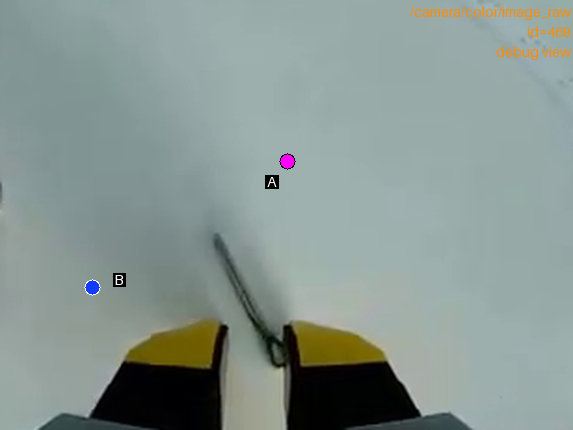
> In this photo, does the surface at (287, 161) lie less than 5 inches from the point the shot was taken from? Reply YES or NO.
NO
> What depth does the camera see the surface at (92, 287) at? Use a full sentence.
The surface at (92, 287) is at a depth of 5 inches.
